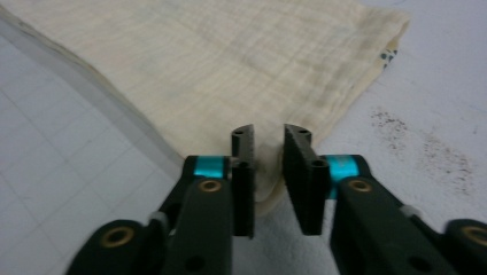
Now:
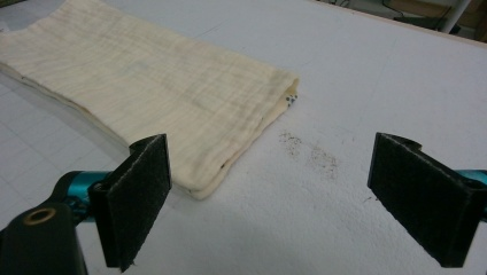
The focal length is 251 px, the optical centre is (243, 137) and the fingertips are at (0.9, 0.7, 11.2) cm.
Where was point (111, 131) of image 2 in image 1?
[129, 101]
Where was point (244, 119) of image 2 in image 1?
[321, 88]
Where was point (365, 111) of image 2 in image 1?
out of view
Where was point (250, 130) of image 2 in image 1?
[334, 105]
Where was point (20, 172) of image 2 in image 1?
[16, 158]
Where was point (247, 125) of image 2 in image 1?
[328, 98]
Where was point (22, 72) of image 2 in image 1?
[15, 13]
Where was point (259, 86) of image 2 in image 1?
[342, 36]
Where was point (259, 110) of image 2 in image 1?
[346, 74]
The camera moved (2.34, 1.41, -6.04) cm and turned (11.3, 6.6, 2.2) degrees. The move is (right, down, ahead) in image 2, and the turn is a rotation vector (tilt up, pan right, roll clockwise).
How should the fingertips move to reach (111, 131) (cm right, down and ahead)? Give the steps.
In image 1: (129, 101)
Lens distortion: small
With the camera's turn undone = (129, 101) rotated by (-11.3, -6.6, -2.2) degrees = (93, 155)
Parallax in y = 155 - 131 = 24 px
Pixels from centre = 155 - 137 = 18 px
Depth = (focal length * move down - pixels from centre * move ahead) / parallax = (251 * 1.41 - 18 * (-6.04)) / 24 = (353.91 - (-108.72)) / 24 = 462.63 / 24 = 19.3 cm
Right of the camera = (x - centre x) * depth / focal length = (111 - 243) * 19.3 / 251 = -10.1 cm
Down from the camera = (y - centre y) * depth / focal length = (131 - 137) * 19.3 / 251 = -0.5 cm
Offset = (right, down, depth) - fingertips = (-10.1, -0.5, 19.3) - (0.9, 0.7, 11.2) = (-11.0, -1.2, 8.1) cm
Between the fingers? no
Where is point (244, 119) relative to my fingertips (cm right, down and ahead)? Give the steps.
In image 1: (321, 88)
Lens distortion: small
With the camera's turn undone = (321, 88) rotated by (-11.3, -6.6, -2.2) degrees = (288, 137)
Parallax in x = 288 - 244 = 44 px
Pixels from centre = 288 - 243 = 45 px
Depth = (focal length * move right - pixels from centre * move ahead) / parallax = (251 * 2.34 - 45 * (-6.04)) / 44 = (587.34 - (-271.8)) / 44 = 859.14 / 44 = 19.5 cm
Right of the camera = (x - centre x) * depth / focal length = (244 - 243) * 19.5 / 251 = 0.1 cm
Down from the camera = (y - centre y) * depth / focal length = (119 - 137) * 19.5 / 251 = -1.4 cm
Offset = (right, down, depth) - fingertips = (0.1, -1.4, 19.5) - (0.9, 0.7, 11.2) = (-0.8, -2.1, 8.3) cm
Between the fingers? no
